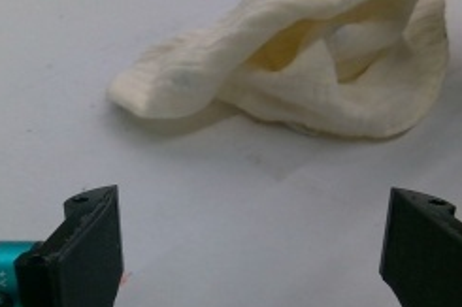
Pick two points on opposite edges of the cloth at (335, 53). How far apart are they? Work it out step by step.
Real size ≈ 19.9 cm
Endpoints: (144, 53), (447, 53)
Size in pixels = 447 - 144 = 303 px
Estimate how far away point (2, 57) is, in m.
0.282
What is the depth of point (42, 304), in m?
0.067
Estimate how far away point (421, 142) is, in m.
0.231
